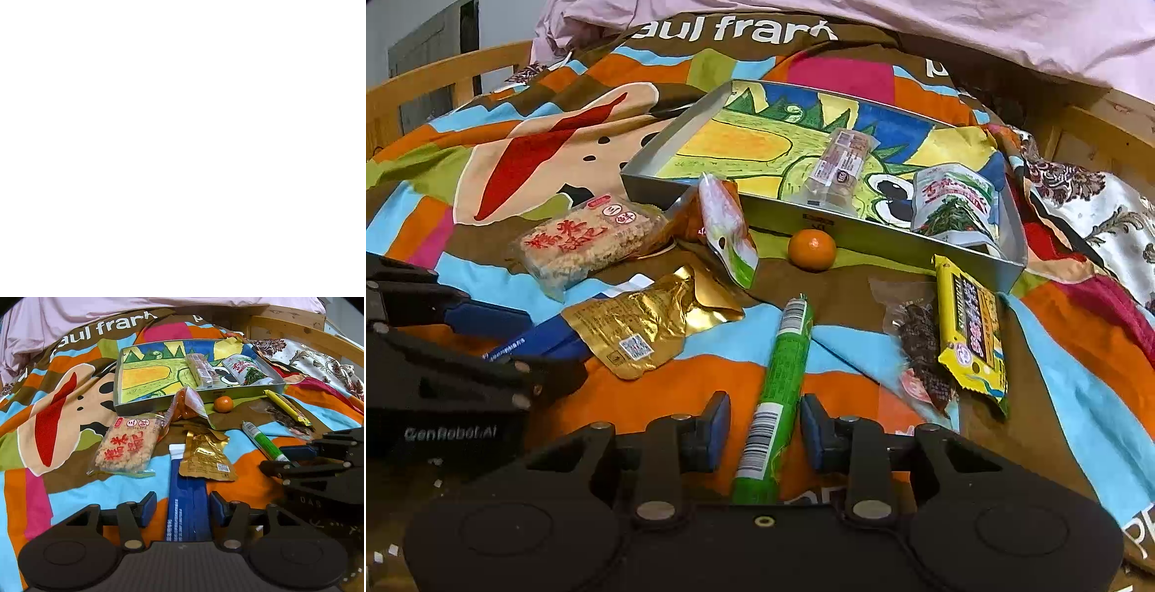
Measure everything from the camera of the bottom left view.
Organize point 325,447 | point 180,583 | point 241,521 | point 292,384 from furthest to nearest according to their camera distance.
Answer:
point 292,384
point 325,447
point 241,521
point 180,583

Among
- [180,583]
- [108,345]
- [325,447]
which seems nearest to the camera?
[180,583]

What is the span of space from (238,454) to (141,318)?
0.50 m

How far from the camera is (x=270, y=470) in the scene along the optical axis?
0.507 ft

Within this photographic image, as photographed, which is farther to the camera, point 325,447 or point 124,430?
point 124,430

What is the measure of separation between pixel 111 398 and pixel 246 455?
0.26 meters

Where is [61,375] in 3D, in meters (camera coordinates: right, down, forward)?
(-0.289, -0.186, 0.287)

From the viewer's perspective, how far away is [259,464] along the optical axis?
0.17 meters

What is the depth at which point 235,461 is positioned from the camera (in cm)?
18.5

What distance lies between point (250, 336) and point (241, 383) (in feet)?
1.61

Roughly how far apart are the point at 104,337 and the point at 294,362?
541 mm

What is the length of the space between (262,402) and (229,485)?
191 millimetres

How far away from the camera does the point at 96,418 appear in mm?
251

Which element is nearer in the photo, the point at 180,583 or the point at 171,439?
the point at 180,583

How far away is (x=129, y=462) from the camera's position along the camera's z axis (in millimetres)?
180

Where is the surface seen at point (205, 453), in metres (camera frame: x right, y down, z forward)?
(0.024, -0.001, 0.185)

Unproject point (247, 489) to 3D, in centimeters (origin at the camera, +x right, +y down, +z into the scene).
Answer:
(6.3, 3.5, 15.6)

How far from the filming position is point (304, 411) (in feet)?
0.78

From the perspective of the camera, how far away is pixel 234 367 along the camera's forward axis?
336 mm

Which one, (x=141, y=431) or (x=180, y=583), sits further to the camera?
(x=141, y=431)

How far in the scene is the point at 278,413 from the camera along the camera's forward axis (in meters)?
0.23

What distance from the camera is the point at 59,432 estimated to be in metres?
0.22

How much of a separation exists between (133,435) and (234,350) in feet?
1.28
